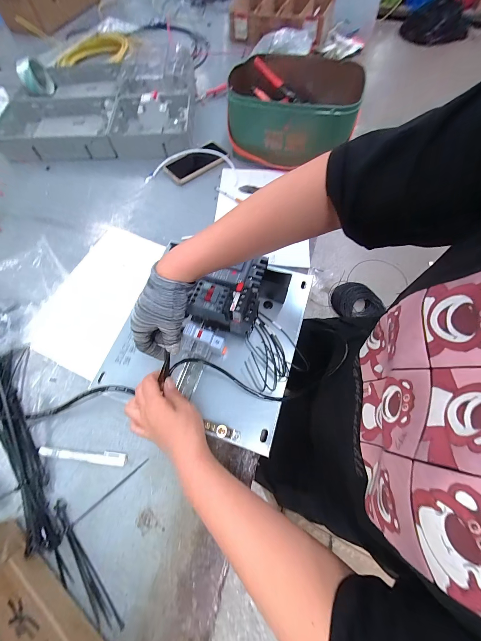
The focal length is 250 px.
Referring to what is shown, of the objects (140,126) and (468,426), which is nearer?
(468,426)

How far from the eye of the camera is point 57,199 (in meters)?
0.586

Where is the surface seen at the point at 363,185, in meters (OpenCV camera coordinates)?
(0.121, -0.133, 0.244)

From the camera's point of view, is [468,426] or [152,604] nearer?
[468,426]

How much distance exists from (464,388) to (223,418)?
30.1cm

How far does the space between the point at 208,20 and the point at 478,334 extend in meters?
1.346

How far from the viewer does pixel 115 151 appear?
0.627 m

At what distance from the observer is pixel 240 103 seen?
525 millimetres

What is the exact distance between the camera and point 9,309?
18.09 inches

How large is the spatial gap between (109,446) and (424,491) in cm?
40.0

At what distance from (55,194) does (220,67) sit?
75.9 centimetres

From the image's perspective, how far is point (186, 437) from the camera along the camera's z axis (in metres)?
0.306

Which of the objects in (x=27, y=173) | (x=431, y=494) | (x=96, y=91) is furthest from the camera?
(x=96, y=91)

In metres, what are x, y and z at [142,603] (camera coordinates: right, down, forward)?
(-0.120, 0.349, 0.304)

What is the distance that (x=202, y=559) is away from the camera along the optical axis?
0.326m

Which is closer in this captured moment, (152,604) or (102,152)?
(152,604)

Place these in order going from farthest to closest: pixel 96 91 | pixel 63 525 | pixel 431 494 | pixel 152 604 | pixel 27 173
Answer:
pixel 96 91 → pixel 27 173 → pixel 63 525 → pixel 152 604 → pixel 431 494

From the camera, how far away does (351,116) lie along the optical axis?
21.00 inches

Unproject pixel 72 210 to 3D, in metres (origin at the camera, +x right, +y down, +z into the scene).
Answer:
(-0.389, -0.254, 0.572)

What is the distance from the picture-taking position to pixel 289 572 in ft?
0.719

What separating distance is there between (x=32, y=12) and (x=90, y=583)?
155.0 cm

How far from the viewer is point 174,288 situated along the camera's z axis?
11.53 inches

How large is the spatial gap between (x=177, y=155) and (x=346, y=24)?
41.73 inches
